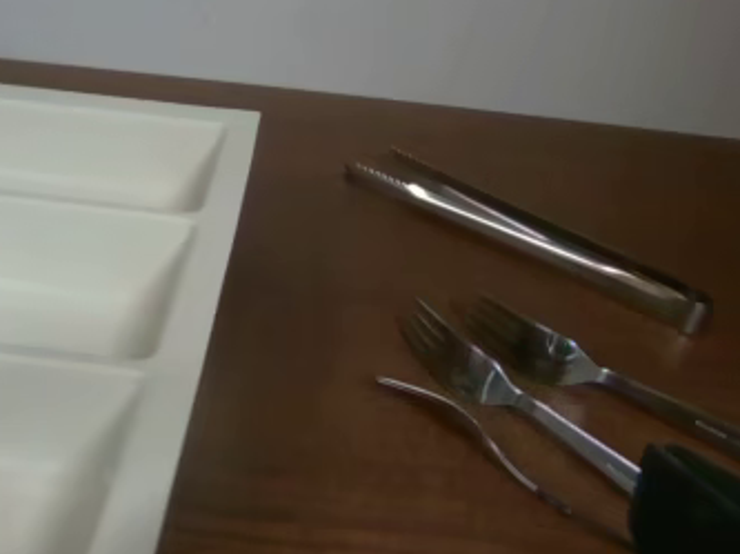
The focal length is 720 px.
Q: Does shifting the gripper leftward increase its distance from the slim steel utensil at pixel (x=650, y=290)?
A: Yep.
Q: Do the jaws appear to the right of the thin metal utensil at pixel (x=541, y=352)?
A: Nope.
